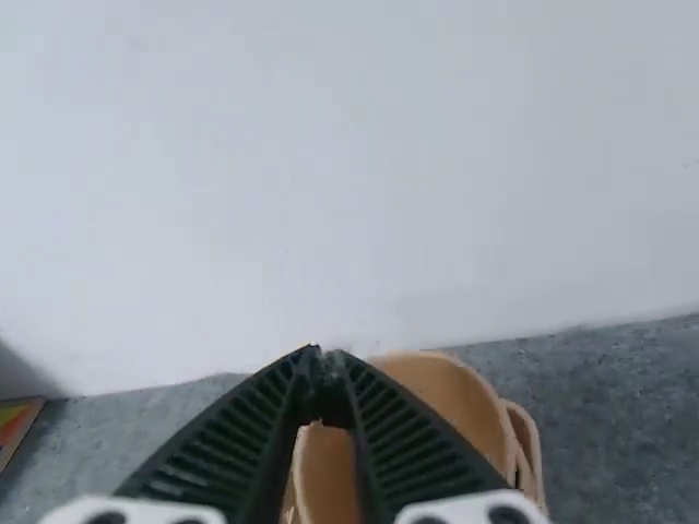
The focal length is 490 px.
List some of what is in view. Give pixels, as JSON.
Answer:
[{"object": "paper cup", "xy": [448, 404]}]

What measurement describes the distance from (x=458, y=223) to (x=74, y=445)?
43.2 cm

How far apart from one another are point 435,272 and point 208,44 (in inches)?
8.04

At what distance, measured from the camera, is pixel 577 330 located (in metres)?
0.37

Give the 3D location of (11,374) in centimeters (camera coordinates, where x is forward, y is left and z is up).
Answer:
(54.0, 38.3, -12.4)

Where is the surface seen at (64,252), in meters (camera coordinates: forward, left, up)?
(0.388, 0.232, 0.007)

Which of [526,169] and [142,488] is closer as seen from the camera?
[142,488]

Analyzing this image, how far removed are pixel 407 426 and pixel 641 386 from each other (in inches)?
11.78

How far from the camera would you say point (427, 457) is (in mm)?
89

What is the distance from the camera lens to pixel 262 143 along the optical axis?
0.30 meters

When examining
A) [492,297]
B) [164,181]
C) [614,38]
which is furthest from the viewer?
[492,297]

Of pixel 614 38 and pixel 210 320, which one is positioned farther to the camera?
pixel 210 320

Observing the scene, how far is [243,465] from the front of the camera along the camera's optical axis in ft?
0.28

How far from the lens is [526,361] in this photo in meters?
0.37

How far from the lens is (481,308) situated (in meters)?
0.38

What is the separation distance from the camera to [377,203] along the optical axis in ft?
1.04

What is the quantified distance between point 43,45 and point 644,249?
379 mm

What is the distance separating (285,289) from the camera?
0.39 metres
